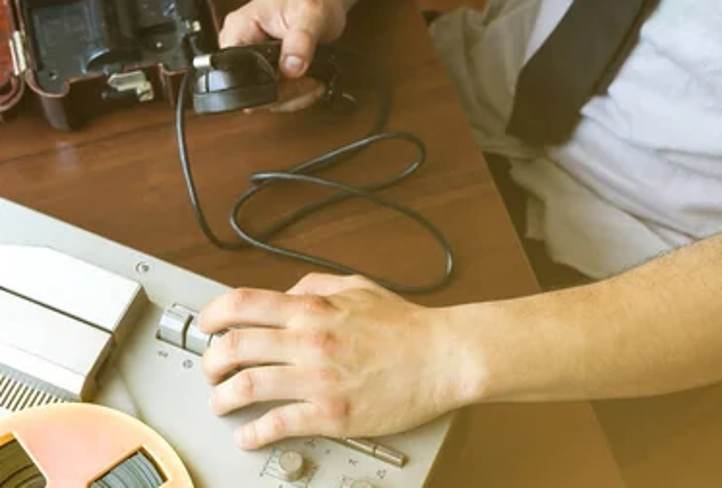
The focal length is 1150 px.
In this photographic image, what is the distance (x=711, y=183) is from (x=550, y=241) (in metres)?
0.17

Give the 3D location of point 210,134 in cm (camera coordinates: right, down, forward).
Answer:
(-14, -10, 106)

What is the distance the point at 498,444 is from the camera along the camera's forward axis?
0.93 m

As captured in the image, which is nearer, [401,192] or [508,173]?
[401,192]

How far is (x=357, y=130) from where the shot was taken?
3.49ft

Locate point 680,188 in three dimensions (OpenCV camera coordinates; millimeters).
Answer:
(306, -53, 1113)

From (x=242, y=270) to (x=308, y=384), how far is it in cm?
20

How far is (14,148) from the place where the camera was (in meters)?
1.04

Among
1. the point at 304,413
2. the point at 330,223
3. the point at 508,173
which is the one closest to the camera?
the point at 304,413

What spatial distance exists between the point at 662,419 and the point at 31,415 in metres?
0.83

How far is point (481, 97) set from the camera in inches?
50.2

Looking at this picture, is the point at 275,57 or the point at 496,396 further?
the point at 275,57

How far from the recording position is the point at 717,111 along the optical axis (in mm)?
1051

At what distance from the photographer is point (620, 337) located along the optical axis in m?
0.86

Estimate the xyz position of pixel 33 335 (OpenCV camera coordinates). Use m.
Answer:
(-0.23, 0.07, 0.80)

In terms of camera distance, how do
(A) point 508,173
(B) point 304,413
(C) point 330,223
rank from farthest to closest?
(A) point 508,173 > (C) point 330,223 > (B) point 304,413

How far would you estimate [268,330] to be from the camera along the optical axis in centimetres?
83

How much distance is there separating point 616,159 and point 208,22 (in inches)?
16.6

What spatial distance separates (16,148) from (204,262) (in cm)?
21

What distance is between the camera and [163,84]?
3.40 feet

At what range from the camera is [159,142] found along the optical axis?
3.45 feet

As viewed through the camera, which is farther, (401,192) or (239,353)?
(401,192)

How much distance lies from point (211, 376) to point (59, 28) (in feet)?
1.33
